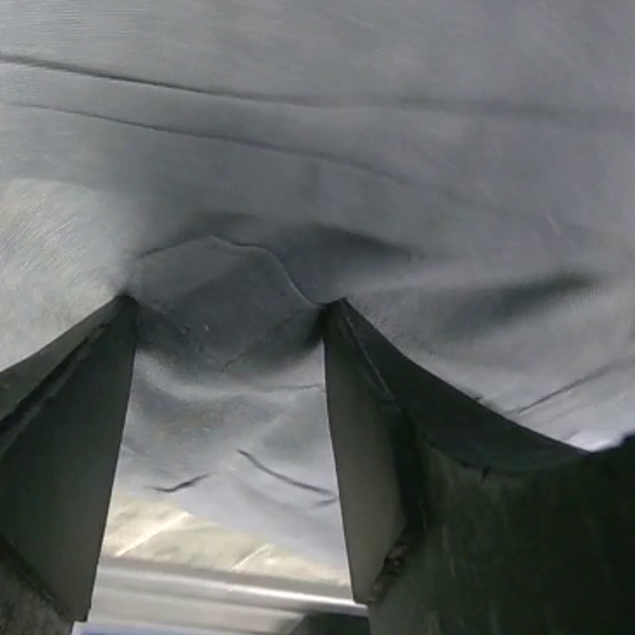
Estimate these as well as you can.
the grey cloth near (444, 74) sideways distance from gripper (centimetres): 3.7 to the right
